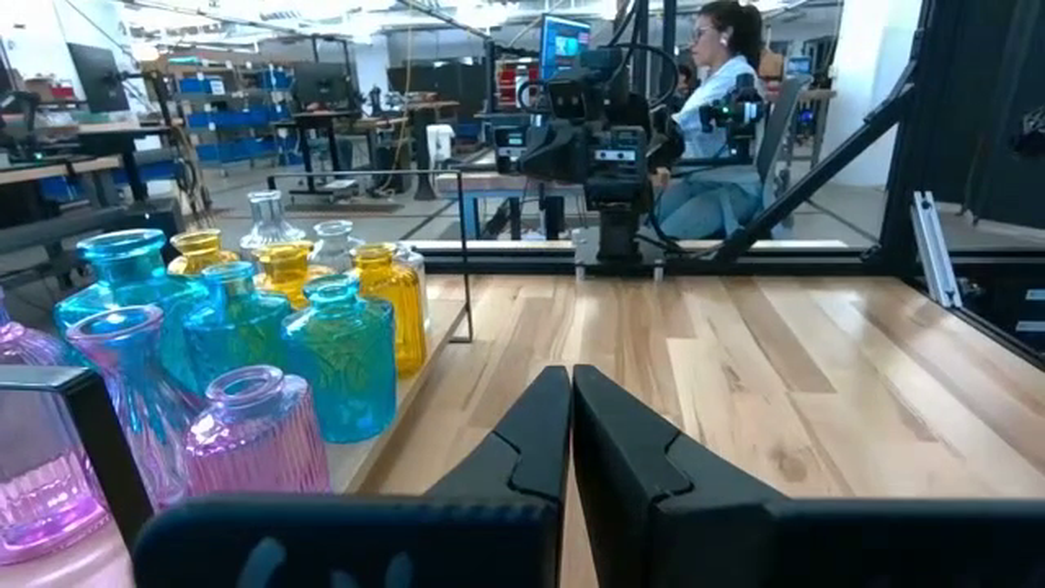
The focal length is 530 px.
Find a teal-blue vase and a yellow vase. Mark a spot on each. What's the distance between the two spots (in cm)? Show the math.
Teal-blue vase: pixel (338, 335), depth ≈ 30.3 cm
Yellow vase: pixel (389, 283), depth ≈ 39.1 cm
Difference in the image plane ≈ 3.3 cm
Depth difference = 39.1 - 30.3 = 8.8 cm
Straight-line distance = √(difference in the image plane² + depth difference²) = √(3.3² + 8.8²) = 9.4 cm
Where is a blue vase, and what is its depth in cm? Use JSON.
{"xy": [121, 253], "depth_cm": 31.6}
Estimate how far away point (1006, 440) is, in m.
0.376
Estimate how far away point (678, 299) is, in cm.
65.2
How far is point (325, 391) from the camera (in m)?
0.312
